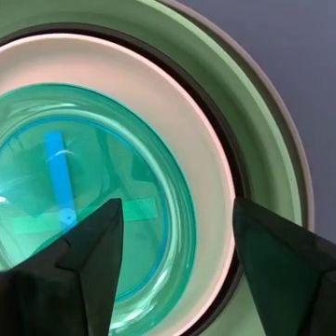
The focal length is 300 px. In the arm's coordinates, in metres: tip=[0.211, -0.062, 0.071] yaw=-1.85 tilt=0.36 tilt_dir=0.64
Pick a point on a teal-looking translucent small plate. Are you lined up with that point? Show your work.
Teal-looking translucent small plate: pixel (27, 177)
Where the gripper would land: (194, 193)
Offset right in the picture ≈ -0.106 m
Offset up in the picture ≈ 0.001 m
Picture right, in the arm's axes = (cos(yaw), sin(yaw)) = (cos(-1.85), sin(-1.85)) = (-0.276, -0.961)
Picture up, in the arm's axes = (-sin(yaw), cos(yaw)) = (0.961, -0.276)
Move = offset right × picture right + offset up × picture up = -0.106 × (-0.276, -0.961) + 0.001 × (0.961, -0.276) = (0.030, 0.102) m
Target = tip + move = (0.211, -0.062) + (0.030, 0.102) = (0.241, 0.040) m
Length of the move = √(0.030² + 0.102²) = 0.106 m
Lined up (within 0.02 m)? 0.106 ≥ 0.02, so no
